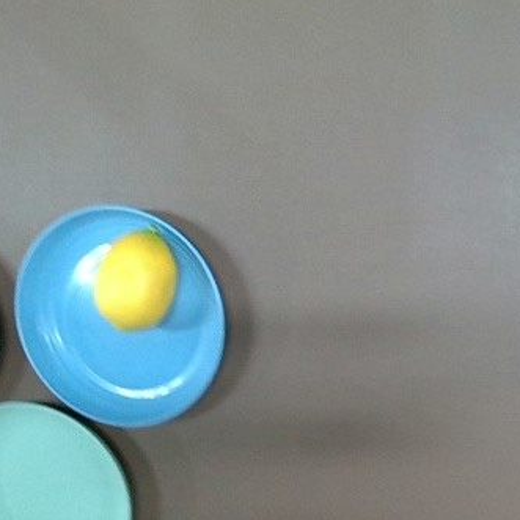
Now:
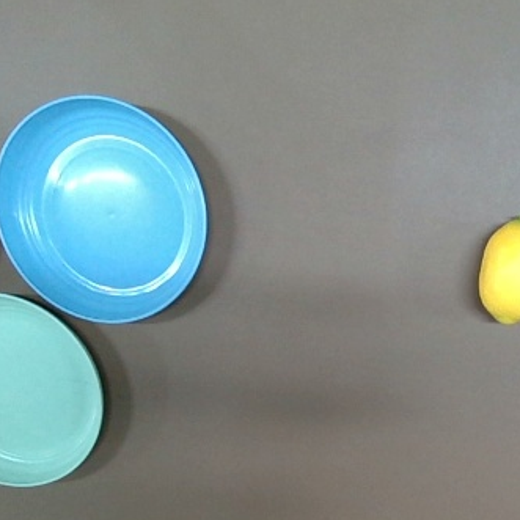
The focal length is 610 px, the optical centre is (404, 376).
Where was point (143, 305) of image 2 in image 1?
[166, 405]
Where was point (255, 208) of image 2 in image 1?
[271, 300]
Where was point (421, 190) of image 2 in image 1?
[438, 270]
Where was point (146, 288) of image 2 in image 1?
[168, 387]
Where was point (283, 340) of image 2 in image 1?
[308, 430]
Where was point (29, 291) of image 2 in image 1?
[53, 399]
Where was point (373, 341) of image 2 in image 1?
[400, 426]
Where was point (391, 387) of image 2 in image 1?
[423, 471]
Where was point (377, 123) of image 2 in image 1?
[388, 207]
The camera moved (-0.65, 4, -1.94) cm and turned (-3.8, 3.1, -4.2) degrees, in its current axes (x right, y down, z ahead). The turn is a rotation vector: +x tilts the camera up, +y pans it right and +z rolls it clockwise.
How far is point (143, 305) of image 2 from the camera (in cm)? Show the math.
In image 1: (166, 405)
Lens distortion: small
Corrected for the turn = (166, 405) rotated by (3.8, -3.1, 4.2) degrees = (127, 346)
Shift in y = 346 - 305 = 41 px
Pixels from centre = 346 - 376 = -30 px
Depth = (focal length * move down - pixels from centre * move ahead) / shift = (610 * 4 - (-30) * (-1.94)) / 41 = (2440 - 58.2) / 41 = 2381.8 / 41 = 58.1 cm
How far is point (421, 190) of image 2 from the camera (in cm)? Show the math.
In image 1: (438, 270)
Lens distortion: small
Corrected for the turn = (438, 270) rotated by (3.8, -3.1, 4.2) degrees = (414, 230)
Shift in y = 230 - 190 = 40 px
Pixels from centre = 230 - 376 = -146 px
Depth = (focal length * move down - pixels from centre * move ahead) / shift = (610 * 4 - (-146) * (-1.94)) / 40 = (2440 - 283.24) / 40 = 2156.76 / 40 = 53.9 cm
